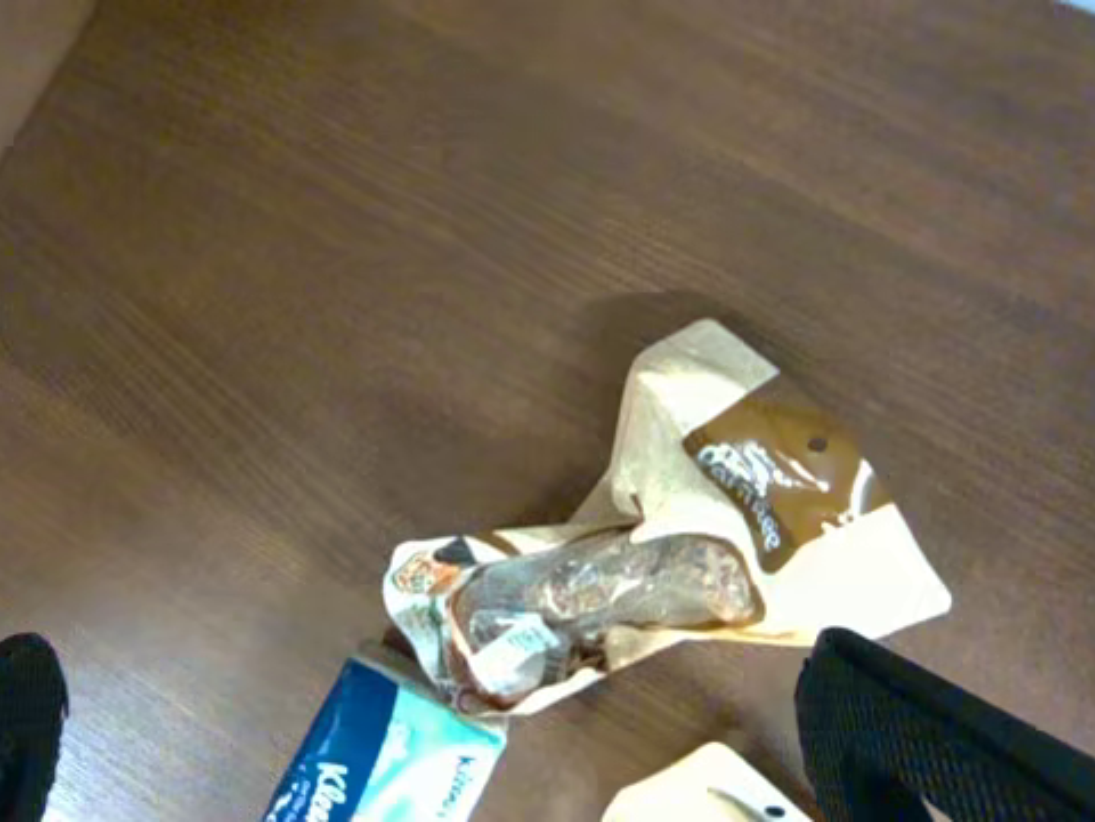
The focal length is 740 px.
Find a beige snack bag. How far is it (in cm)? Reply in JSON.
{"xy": [733, 540], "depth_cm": 29.9}
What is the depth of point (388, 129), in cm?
40.2
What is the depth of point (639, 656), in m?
0.338
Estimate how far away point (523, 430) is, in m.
0.368
